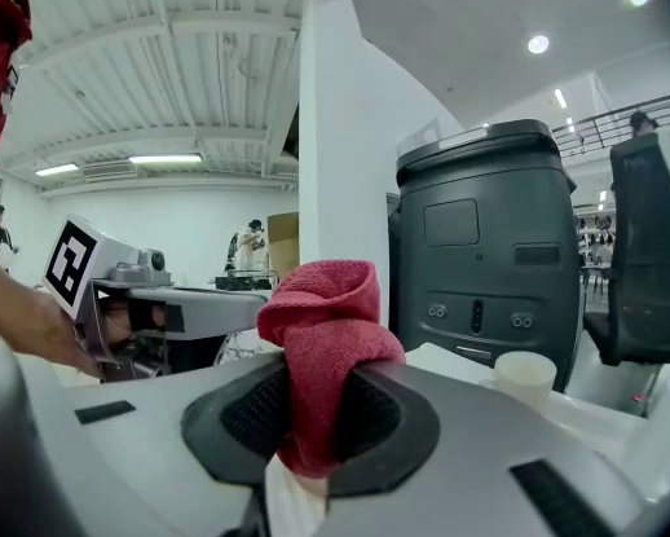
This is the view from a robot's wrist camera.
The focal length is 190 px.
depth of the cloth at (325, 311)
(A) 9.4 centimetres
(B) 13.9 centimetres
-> A
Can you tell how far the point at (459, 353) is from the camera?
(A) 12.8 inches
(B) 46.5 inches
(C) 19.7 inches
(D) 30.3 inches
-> C
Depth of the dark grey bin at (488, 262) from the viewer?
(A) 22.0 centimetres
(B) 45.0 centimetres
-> B
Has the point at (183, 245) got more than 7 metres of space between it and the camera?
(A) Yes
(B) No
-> B
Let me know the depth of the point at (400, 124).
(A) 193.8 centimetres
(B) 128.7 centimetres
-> A
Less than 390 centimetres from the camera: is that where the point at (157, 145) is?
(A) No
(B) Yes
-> B
